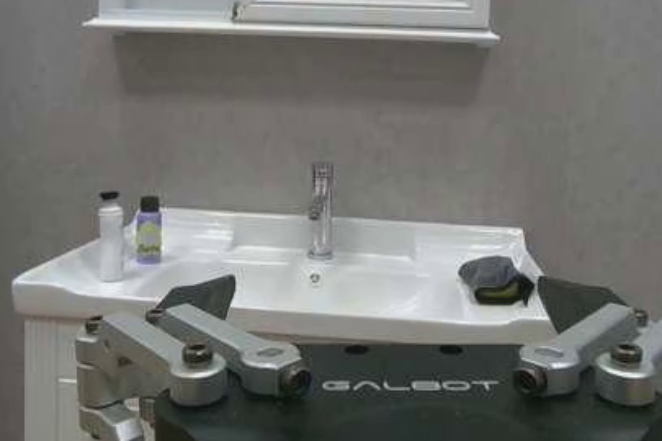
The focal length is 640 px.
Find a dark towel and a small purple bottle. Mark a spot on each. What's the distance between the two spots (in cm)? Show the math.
Dark towel: pixel (497, 283), depth ≈ 103.3 cm
Small purple bottle: pixel (147, 219), depth ≈ 116.8 cm
Gap in the image plane ≈ 61.6 cm
Depth gap = 116.8 - 103.3 = 13.5 cm
Straight-line distance = √(gap in the image plane² + depth gap²) = √(61.6² + 13.5²) = 63.1 cm
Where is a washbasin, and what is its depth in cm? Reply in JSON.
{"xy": [388, 285], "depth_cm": 120.7}
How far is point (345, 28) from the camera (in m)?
1.199
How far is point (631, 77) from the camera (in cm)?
126.9
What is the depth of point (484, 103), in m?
1.297
